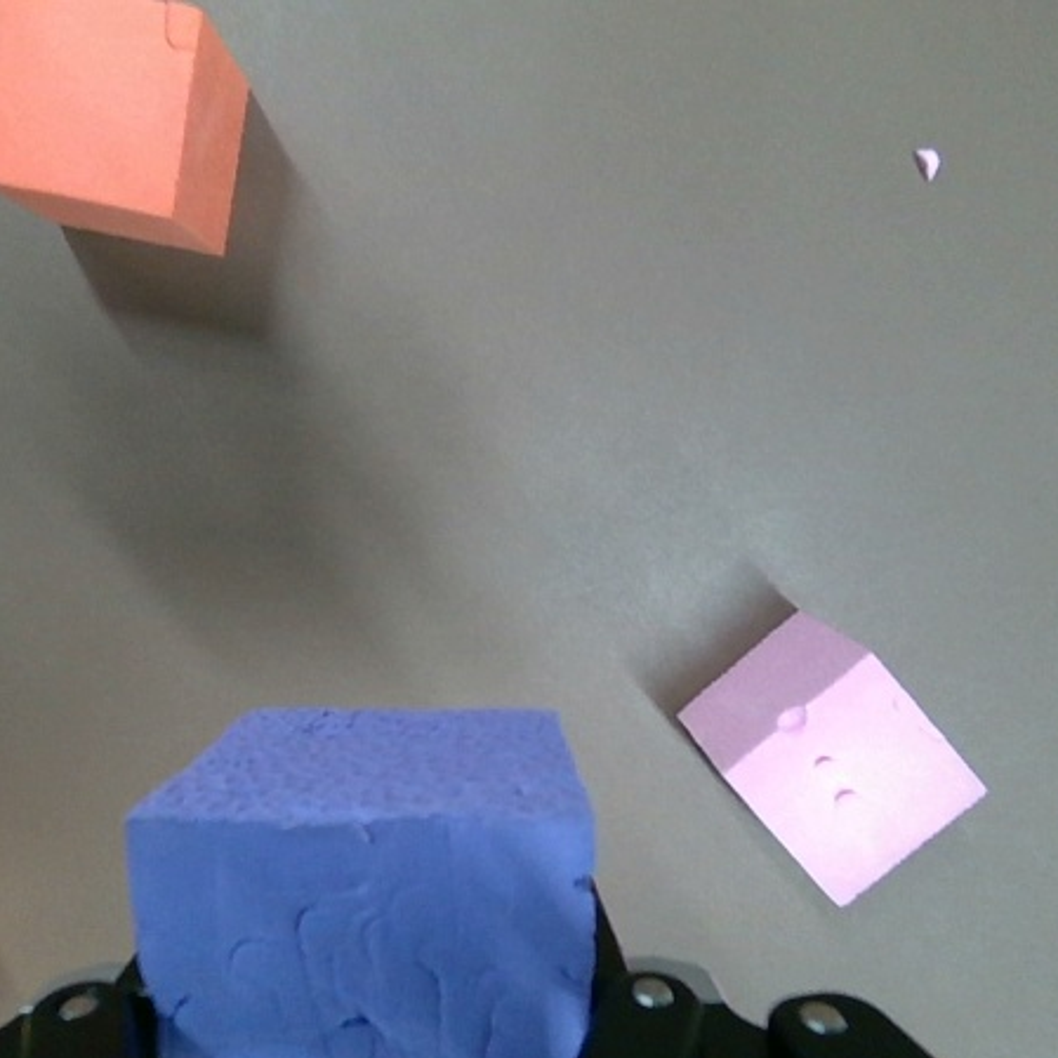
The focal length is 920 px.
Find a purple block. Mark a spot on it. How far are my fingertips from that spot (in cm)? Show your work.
Where the fingertips would meet: pixel (392, 901), depth ≈ 16.4 cm
Purple block: pixel (361, 884), depth ≈ 11.7 cm
Forward = object depth − fingertip depth = 11.7 − 16.4 = -4.7 cm
Right of the fingertips ≈ -0.1 cm
Down from the fingertips ≈ -1.9 cm
Straight-line distance = √(forward² + right² + down²) = √((-4.7)² + (-0.1)² + (-1.9)²) = 5.1 cm
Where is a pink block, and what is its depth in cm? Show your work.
Position in the image: (811, 729)
Edge pixels: (747, 653), (913, 852)
Apparent span = √((913 − 747)² + (852 − 653)²) = 259 px
Actual span ≈ 8.3 cm
Depth = focal length × actual span ÷ apparent span = 920 × 8.3 ÷ 259 = 29.5 cm
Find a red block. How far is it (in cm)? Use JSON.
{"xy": [109, 100], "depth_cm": 26.3}
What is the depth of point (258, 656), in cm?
34.2
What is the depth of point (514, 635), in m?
0.34
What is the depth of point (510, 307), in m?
0.32
